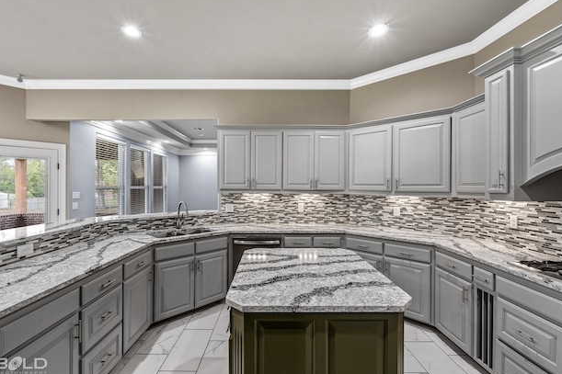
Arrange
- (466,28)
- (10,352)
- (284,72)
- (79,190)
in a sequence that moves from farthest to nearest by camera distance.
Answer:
(79,190), (284,72), (466,28), (10,352)

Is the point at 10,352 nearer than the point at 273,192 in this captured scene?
Yes

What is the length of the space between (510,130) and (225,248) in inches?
115

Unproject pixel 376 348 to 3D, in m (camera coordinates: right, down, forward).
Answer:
(0.45, 0.76, 1.30)

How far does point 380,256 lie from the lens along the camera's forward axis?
304cm

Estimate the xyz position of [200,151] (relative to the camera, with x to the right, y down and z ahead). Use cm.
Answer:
(-251, -113, 861)

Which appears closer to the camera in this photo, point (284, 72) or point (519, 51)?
point (519, 51)

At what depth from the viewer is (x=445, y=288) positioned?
8.36 ft

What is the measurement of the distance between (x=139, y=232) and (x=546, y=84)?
3865 millimetres

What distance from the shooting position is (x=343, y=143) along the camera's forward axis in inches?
143

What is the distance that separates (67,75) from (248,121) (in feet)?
7.95

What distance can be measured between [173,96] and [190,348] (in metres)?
3.11

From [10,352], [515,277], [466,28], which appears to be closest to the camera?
[10,352]

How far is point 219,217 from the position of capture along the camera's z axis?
3.90 metres

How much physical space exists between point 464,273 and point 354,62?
2.50 meters

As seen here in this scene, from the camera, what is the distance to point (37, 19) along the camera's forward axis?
241 centimetres

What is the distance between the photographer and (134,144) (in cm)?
607

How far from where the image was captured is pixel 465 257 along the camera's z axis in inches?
90.9

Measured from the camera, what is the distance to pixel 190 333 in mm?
2722

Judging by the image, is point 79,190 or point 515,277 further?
point 79,190

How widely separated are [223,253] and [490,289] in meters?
2.55

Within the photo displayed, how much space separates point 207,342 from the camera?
2.57 meters

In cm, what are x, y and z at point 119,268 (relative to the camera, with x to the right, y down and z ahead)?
(-129, 65, 219)
